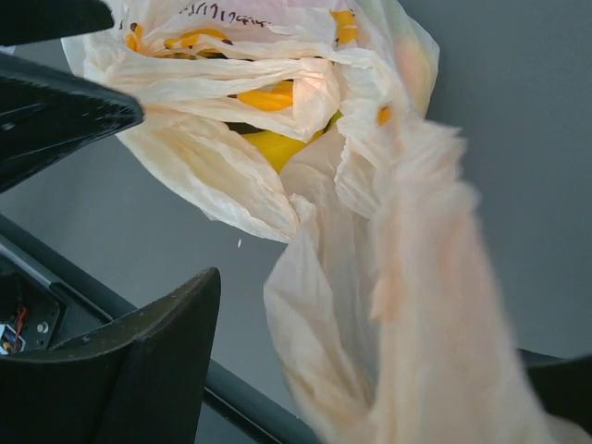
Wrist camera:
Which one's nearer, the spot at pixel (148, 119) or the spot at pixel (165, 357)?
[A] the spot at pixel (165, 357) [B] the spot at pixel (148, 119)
A
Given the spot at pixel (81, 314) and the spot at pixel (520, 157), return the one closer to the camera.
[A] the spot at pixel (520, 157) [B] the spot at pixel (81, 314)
A
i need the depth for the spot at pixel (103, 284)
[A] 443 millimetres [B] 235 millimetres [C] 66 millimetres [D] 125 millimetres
A
